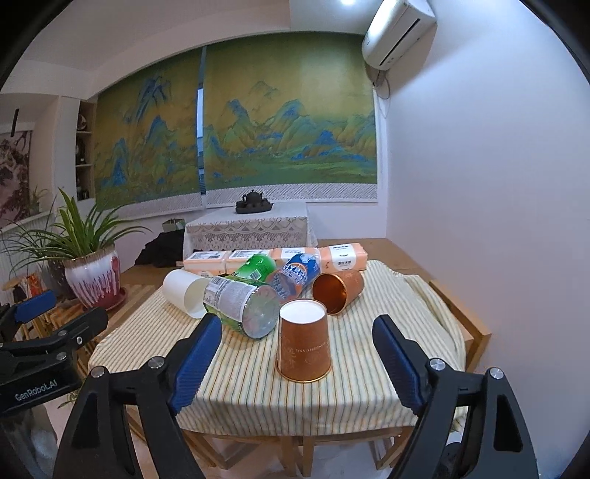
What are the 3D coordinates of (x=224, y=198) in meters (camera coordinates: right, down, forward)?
(-0.607, -0.480, 1.839)

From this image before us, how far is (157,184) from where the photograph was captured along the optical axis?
69.06 inches

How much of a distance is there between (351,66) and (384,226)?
1.478 metres

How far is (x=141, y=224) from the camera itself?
73.76 inches

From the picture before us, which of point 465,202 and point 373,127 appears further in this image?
point 373,127

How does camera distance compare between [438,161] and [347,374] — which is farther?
[438,161]

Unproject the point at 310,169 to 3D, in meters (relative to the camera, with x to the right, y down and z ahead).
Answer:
(0.120, -0.692, 1.755)

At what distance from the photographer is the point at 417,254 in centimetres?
133.3

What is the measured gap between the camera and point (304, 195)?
183.1 cm

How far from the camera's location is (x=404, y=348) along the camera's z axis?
0.268 ft

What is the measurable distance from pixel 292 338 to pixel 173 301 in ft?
0.850

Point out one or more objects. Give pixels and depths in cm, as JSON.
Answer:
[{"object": "white cup", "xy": [184, 291], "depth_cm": 34.1}, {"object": "striped tablecloth", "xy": [258, 387], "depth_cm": 23.5}, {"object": "orange-brown paper cup", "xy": [304, 341], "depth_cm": 23.0}]

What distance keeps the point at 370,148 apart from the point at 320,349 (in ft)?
6.039

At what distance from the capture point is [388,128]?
1560 millimetres

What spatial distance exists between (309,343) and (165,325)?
0.896ft

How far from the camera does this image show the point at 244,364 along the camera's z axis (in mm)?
273

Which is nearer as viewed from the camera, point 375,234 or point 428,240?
point 428,240

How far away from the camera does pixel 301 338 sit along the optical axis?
0.229 metres
